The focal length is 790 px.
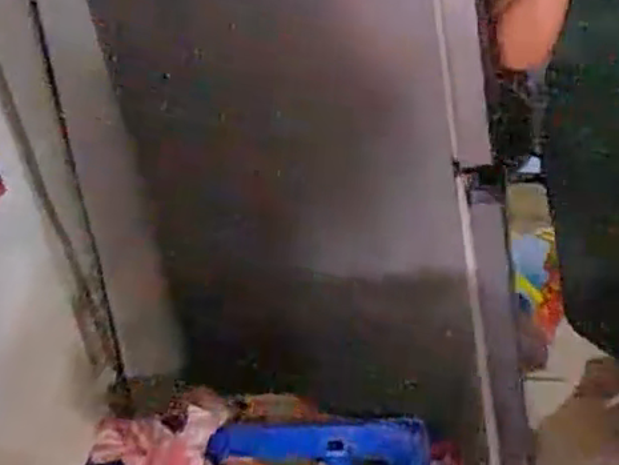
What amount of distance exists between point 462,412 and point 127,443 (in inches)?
25.12

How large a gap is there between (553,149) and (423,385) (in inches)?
18.89

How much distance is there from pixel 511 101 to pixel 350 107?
0.965 ft

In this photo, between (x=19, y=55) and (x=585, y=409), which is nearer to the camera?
(x=19, y=55)

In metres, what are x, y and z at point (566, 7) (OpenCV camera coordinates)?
(0.422, -0.368, 1.225)

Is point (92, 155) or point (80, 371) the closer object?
point (80, 371)

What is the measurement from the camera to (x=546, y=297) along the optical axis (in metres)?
2.069

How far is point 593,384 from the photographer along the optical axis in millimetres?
1716

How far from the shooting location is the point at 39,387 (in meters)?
0.930

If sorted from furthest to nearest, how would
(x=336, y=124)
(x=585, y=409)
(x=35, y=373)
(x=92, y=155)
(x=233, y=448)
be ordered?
(x=585, y=409) > (x=336, y=124) > (x=92, y=155) > (x=233, y=448) > (x=35, y=373)

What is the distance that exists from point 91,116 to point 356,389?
26.00 inches

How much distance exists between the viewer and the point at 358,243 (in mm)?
1464

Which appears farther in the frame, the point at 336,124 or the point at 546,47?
the point at 336,124

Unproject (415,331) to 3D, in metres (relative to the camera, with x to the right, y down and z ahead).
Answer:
(0.197, 0.176, 1.449)

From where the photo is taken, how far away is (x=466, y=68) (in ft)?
3.703

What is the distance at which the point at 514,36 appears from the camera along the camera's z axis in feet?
4.264

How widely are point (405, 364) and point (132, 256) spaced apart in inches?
20.35

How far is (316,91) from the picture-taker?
1422 mm

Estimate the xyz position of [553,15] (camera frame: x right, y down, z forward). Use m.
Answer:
(0.407, -0.361, 1.250)

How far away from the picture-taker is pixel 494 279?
4.296 feet

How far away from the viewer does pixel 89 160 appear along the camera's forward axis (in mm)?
1208

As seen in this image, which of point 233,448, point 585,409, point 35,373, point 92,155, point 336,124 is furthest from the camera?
point 585,409

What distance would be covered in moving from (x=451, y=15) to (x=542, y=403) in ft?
4.093
